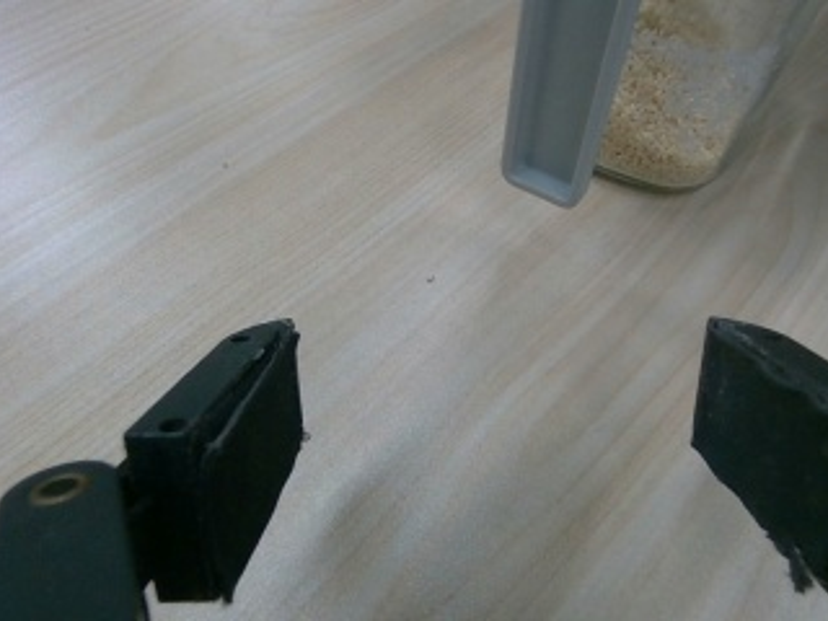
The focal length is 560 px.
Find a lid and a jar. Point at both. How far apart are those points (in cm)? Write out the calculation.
Lid: pixel (575, 32), depth ≈ 11.1 cm
Jar: pixel (642, 76), depth ≈ 14.4 cm
Offset in the image plane ≈ 2.5 cm
Depth offset = 14.4 - 11.1 = 3.3 cm
Distance = sqrt(offset in the image plane^2 + depth offset^2) = sqrt(2.5^2 + 3.3^2) = 4.1 cm
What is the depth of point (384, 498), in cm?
12.3
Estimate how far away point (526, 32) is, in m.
0.115
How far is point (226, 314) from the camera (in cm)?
15.0
